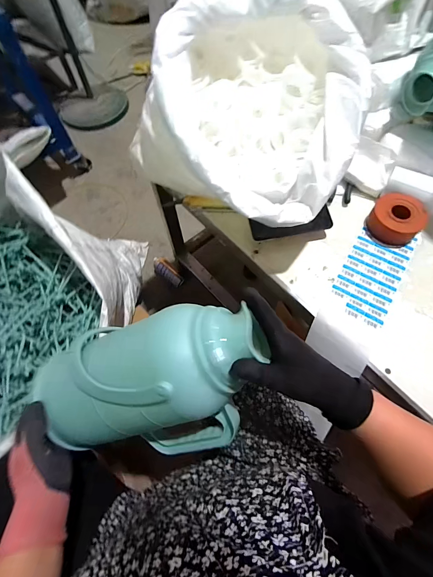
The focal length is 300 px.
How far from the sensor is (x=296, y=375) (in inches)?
13.16

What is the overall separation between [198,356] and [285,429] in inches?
9.61

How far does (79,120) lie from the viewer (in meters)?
1.547

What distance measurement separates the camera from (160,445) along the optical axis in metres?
0.451

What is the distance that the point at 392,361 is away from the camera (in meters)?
0.513

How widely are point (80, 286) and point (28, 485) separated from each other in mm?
558

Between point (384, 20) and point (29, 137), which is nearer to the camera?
point (384, 20)

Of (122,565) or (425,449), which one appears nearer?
(122,565)

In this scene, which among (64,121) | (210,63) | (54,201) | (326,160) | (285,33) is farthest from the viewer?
(64,121)

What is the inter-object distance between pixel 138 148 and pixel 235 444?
618 millimetres

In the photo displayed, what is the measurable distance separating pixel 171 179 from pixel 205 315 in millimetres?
377

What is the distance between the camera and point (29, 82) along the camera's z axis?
1.132 meters

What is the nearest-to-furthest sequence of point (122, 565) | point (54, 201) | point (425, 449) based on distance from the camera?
1. point (122, 565)
2. point (425, 449)
3. point (54, 201)

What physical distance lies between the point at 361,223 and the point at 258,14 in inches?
16.61

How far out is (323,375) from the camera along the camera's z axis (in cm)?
33.3

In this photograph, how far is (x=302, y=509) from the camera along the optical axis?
24.5 centimetres

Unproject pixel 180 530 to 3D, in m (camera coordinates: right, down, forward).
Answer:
(-0.032, 0.213, 0.265)

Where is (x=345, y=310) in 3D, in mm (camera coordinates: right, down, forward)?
(235, 39, 550)

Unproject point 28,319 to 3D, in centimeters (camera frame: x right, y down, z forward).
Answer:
(-47.5, 7.8, 76.1)

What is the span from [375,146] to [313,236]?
0.783ft

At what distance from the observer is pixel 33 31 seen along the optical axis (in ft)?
5.937

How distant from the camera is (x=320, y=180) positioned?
0.471 meters

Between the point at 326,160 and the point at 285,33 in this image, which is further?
the point at 285,33
